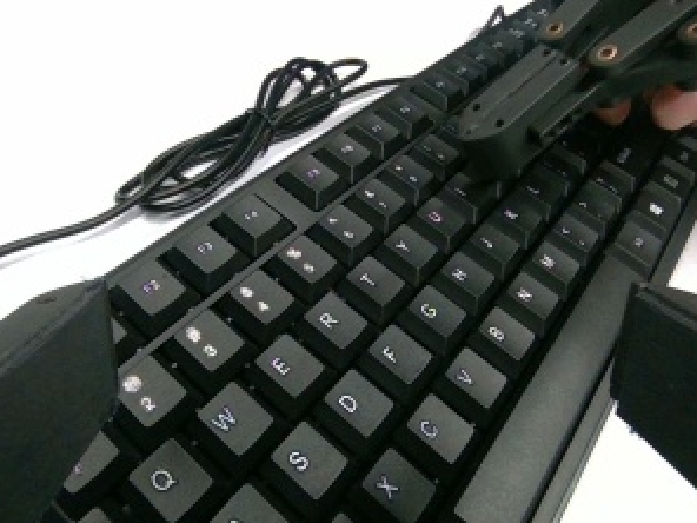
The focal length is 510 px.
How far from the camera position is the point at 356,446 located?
0.401 feet

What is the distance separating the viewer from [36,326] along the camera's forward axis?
0.070m

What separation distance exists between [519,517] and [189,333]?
9.0 centimetres

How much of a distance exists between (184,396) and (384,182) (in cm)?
10.1

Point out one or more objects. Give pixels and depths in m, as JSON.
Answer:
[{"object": "keyboard", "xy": [384, 288], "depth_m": 0.149}]

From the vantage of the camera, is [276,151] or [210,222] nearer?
[210,222]

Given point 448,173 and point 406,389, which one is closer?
point 406,389

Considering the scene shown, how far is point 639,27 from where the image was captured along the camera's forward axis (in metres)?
0.160

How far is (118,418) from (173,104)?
0.145 metres

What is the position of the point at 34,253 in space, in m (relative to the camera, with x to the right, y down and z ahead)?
(-0.100, -0.003, 0.155)

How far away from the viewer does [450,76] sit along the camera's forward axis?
0.229 metres

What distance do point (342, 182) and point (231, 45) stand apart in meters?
0.124

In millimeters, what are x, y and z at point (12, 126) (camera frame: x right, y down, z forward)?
(-129, -52, 187)

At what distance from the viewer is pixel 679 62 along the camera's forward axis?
155 mm

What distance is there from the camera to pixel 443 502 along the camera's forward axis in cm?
12.0

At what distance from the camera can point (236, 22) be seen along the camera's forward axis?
0.868 ft

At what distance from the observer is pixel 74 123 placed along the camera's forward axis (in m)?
0.195

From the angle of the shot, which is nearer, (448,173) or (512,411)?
(512,411)
